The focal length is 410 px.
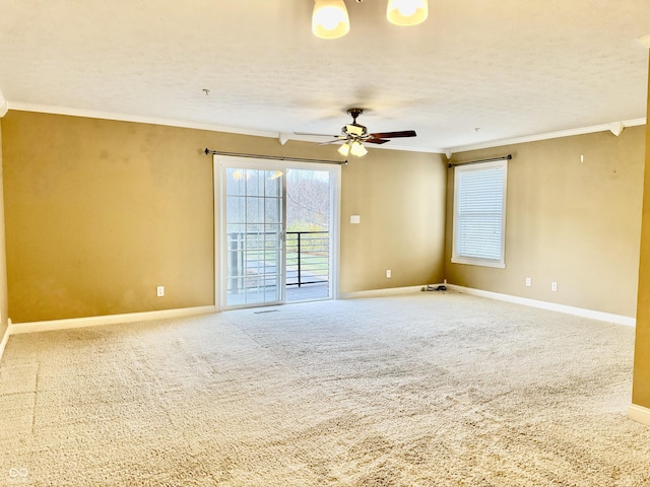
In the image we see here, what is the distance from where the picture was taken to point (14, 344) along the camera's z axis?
160 inches

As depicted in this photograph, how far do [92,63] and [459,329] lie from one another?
173 inches

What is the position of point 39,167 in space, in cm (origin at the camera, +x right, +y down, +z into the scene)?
(-307, -81, 444)

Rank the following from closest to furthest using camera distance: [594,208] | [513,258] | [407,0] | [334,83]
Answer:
[407,0], [334,83], [594,208], [513,258]

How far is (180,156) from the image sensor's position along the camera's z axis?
5.20 m

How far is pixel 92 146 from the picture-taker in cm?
469

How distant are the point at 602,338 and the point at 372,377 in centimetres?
285

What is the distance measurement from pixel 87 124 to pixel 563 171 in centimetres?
598

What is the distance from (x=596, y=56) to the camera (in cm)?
291

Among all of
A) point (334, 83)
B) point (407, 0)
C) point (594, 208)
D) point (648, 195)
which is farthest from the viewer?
point (594, 208)

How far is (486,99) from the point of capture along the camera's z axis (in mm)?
4051

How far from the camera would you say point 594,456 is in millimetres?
2252

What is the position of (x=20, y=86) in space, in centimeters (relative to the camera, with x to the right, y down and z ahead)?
(-273, -141, 372)

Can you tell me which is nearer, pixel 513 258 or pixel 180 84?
pixel 180 84

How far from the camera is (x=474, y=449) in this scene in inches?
90.6

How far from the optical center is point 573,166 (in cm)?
550

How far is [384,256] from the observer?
270 inches

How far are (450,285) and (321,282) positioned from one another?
2.37m

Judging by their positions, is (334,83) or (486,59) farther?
(334,83)

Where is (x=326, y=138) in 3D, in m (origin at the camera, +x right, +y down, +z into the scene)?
(0.02, -1.53, 6.03)

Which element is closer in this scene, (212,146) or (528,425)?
(528,425)

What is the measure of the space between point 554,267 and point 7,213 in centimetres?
670

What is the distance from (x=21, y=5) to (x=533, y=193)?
5990 mm
